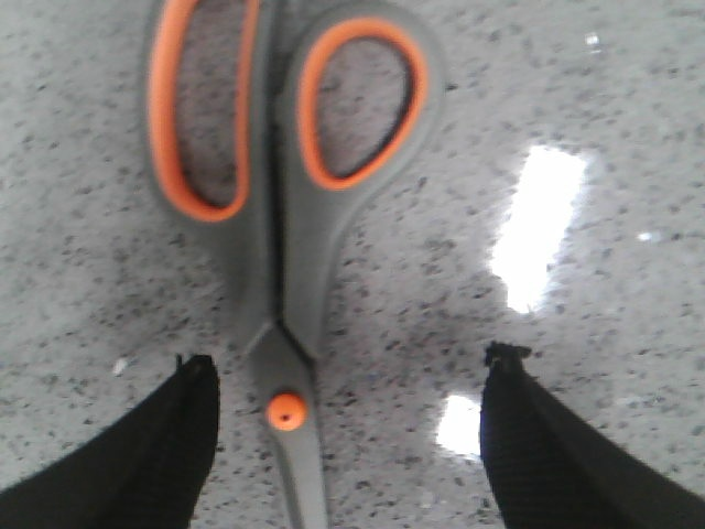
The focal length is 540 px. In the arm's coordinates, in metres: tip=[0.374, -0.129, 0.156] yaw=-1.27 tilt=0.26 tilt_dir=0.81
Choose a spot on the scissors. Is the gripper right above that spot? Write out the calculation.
Scissors: pixel (275, 239)
Going straight down, the gripper lands at: (364, 347)
Gap right in the image ≈ -0.024 m
Gap up in the image ≈ 0.030 m
Image right, in the arm's axes = (cos(yaw), sin(yaw)) = (cos(-1.27), sin(-1.27)) = (0.296, -0.955)
Image up, in the arm's axes = (-sin(yaw), cos(yaw)) = (0.955, 0.296)
Move = gap right × image right + gap up × image up = -0.024 × (0.296, -0.955) + 0.030 × (0.955, 0.296) = (0.022, 0.032) m
New position = tip + move = (0.374, -0.129) + (0.022, 0.032) = (0.396, -0.097) m
Distance to move = √(0.022² + 0.032²) = 0.039 m
Lined up (within 0.02 m)? 0.039 ≥ 0.02, so no
